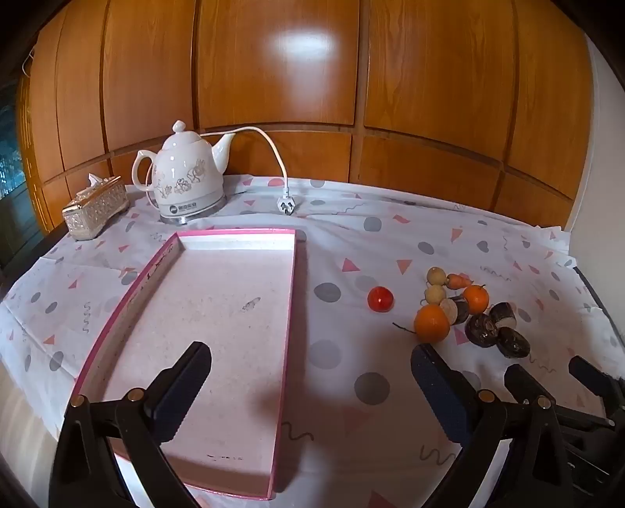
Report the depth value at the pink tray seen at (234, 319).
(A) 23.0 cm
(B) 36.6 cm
(A)
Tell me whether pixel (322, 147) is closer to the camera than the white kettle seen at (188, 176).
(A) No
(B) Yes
(A)
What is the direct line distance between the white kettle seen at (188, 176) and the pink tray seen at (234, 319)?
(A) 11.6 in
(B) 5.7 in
(A)
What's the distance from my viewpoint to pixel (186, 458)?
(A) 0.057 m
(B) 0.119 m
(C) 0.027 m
(B)
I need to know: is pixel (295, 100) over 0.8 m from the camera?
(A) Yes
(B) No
(B)
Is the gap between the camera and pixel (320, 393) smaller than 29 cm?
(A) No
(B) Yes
(B)
